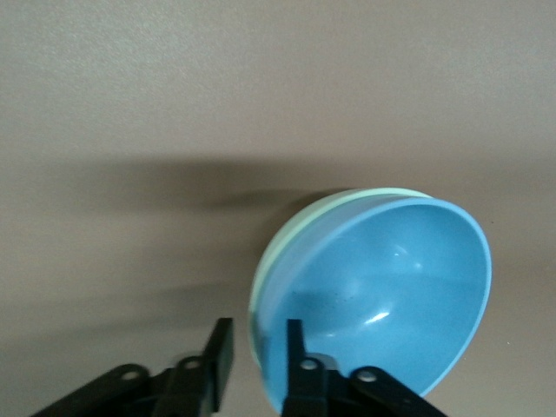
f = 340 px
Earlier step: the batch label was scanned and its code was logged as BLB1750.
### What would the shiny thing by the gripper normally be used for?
Holding or serving food

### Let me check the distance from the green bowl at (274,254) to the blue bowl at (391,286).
From the green bowl at (274,254) to the blue bowl at (391,286) it is 96 millimeters.

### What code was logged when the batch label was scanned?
The logged batch code was BLB1750.

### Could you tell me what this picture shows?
A shiny blue bowl and a pale green bowl are nested together against a plain beige-grey surface, with black gripper fingers at the bottom edge.

